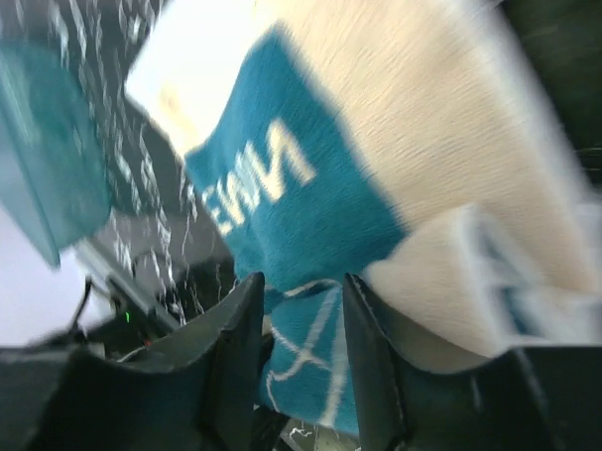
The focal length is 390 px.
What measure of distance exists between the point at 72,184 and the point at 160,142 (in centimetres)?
17.5

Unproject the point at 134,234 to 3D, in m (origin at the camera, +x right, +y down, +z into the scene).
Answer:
(-0.186, 0.010, 0.434)

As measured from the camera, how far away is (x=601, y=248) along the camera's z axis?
0.11m

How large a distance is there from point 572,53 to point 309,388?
0.518ft

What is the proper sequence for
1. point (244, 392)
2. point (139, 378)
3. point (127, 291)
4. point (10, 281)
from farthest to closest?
point (10, 281), point (127, 291), point (244, 392), point (139, 378)

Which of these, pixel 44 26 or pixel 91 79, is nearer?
pixel 91 79

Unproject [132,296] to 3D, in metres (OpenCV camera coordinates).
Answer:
(-0.237, 0.100, 0.546)

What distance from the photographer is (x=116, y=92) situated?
0.33 m

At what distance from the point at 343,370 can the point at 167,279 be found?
296 millimetres

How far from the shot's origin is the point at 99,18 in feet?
0.98

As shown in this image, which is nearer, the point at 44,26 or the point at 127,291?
the point at 44,26

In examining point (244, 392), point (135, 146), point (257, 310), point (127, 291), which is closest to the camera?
point (244, 392)

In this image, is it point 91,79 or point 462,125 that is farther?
point 91,79

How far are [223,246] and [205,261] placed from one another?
0.04 meters

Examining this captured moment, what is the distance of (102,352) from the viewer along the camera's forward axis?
0.49 m

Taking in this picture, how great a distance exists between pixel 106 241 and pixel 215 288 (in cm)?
29.0

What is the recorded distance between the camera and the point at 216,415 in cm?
7.2

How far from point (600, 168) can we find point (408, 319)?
0.231 feet

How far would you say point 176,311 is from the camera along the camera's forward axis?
43.1 cm

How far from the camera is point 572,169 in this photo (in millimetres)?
112

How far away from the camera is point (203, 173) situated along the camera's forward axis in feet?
0.70

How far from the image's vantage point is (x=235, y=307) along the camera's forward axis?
10.5cm

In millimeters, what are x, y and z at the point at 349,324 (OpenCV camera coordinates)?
(16, 33, 128)
